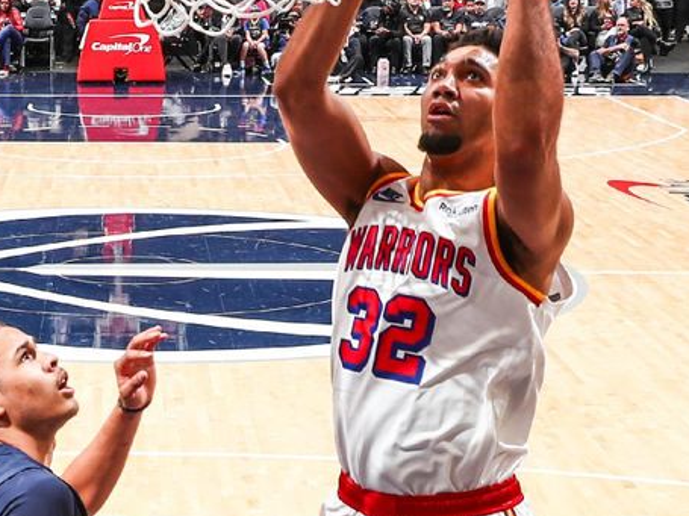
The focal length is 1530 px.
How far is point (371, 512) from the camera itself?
10.9ft

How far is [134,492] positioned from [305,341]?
2.37 metres

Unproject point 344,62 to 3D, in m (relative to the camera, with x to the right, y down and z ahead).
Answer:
(0.00, -2.78, 21.75)

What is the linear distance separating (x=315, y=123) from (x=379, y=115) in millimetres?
14260

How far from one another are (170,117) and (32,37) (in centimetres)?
579

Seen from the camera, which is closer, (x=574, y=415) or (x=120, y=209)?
(x=574, y=415)

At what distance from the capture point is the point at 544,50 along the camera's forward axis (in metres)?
3.00

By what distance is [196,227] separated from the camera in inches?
445

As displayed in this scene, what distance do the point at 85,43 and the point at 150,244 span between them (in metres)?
10.1

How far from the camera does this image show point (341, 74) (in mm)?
21645

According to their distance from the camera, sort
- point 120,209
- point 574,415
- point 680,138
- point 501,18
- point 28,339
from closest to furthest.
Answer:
point 28,339, point 574,415, point 120,209, point 680,138, point 501,18

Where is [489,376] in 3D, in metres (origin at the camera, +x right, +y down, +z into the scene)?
(0.31, 0.25, 3.28)

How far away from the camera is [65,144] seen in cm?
1513

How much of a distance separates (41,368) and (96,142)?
12563mm

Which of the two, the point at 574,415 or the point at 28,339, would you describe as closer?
the point at 28,339

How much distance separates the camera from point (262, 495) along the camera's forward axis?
20.3 ft

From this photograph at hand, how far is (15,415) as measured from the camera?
2901mm

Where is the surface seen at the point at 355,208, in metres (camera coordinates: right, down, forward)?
(0.02, -0.12, 3.62)

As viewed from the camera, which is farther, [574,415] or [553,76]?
[574,415]

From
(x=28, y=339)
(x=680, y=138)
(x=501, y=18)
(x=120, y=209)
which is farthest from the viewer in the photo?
(x=501, y=18)

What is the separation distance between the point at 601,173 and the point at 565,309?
502 cm

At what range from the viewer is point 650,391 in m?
7.67

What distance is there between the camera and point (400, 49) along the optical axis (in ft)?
73.5
